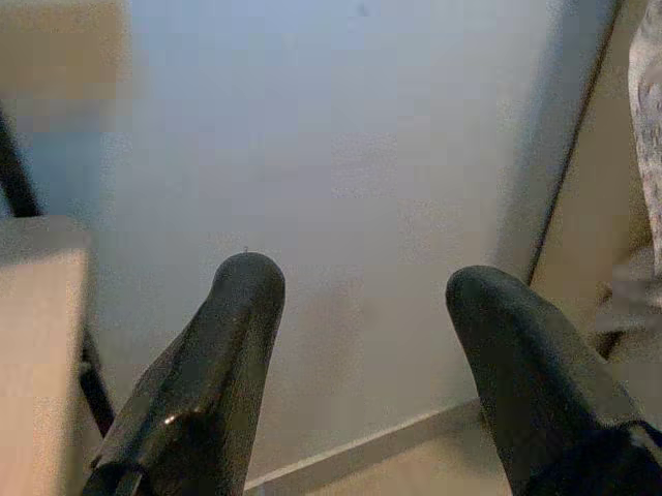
### Estimate the camera's range to the surface at 167,375. (Unit: cm) Number only.
6.3

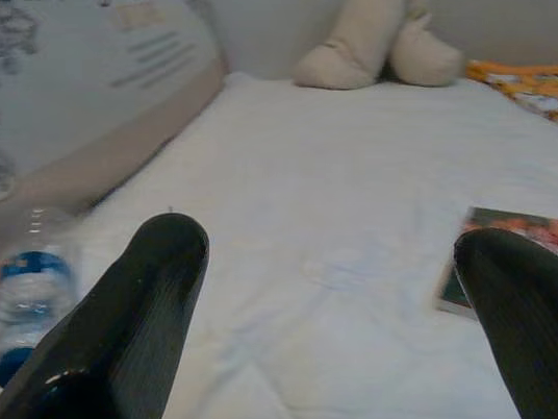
### Estimate the camera's range to the surface at 0,173. (Unit: cm) Number only.
46.4

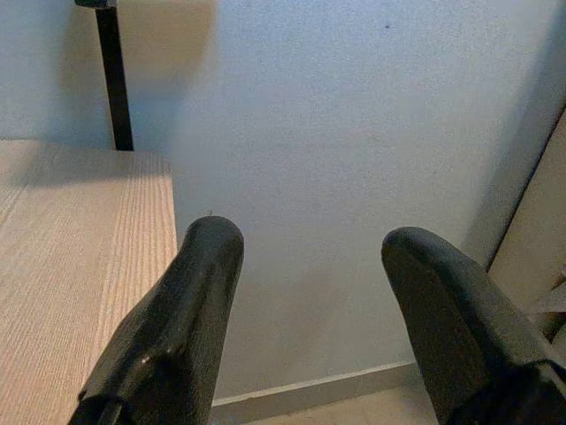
### Estimate the camera's range to the surface at 38,282. (Unit: cm) Number only.
21.5

